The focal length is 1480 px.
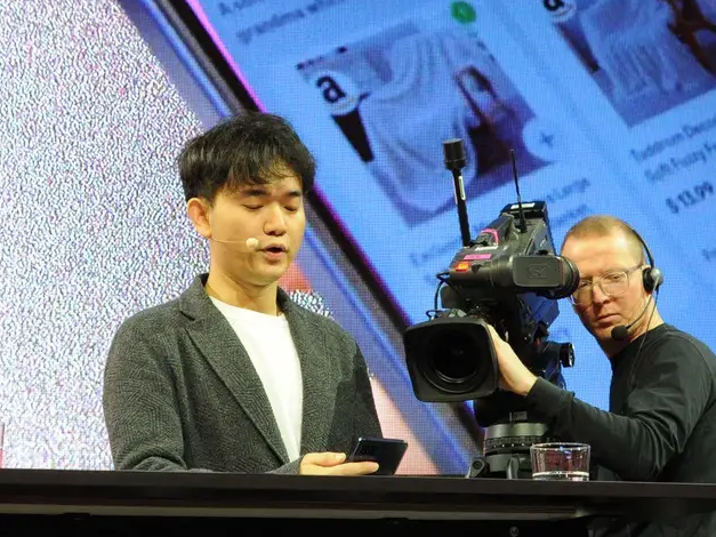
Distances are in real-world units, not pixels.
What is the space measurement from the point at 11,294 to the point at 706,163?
4.93 ft

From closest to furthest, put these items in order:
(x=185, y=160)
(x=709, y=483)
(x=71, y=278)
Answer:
1. (x=709, y=483)
2. (x=185, y=160)
3. (x=71, y=278)

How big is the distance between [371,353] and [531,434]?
1.05m

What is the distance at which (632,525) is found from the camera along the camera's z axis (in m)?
2.34

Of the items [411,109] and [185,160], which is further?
[411,109]

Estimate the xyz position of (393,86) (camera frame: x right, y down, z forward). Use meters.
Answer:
(0.08, -0.39, 3.19)

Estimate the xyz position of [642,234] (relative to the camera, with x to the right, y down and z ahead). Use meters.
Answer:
(0.62, -0.07, 3.19)

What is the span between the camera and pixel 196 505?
5.96 ft

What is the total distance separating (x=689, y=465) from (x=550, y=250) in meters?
0.46

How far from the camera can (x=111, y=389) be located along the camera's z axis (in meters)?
2.17

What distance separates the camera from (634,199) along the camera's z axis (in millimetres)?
3200

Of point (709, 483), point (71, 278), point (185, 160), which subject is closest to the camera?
point (709, 483)

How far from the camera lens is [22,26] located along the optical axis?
10.0 ft

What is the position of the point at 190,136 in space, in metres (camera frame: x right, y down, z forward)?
(-0.35, -0.28, 3.11)

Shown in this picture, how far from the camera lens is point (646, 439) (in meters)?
2.20

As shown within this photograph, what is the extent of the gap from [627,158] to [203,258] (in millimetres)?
945

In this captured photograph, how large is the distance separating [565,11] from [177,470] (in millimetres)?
1736

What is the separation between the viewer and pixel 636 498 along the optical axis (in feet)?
6.08

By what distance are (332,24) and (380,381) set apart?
78cm

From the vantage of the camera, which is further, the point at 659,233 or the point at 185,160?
the point at 659,233

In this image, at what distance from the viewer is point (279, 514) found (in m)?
2.06

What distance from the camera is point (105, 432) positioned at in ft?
9.94

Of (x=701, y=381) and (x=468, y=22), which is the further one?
(x=468, y=22)
